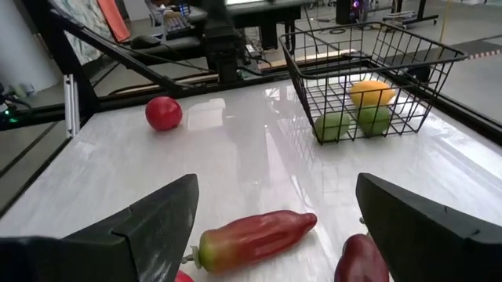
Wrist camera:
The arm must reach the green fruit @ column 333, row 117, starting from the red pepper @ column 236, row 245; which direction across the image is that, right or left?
Right
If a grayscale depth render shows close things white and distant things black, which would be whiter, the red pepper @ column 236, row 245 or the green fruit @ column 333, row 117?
The red pepper
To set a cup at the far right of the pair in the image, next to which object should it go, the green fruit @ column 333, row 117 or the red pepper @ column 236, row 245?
The green fruit
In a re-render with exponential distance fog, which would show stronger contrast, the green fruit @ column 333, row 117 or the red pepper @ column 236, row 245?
The red pepper
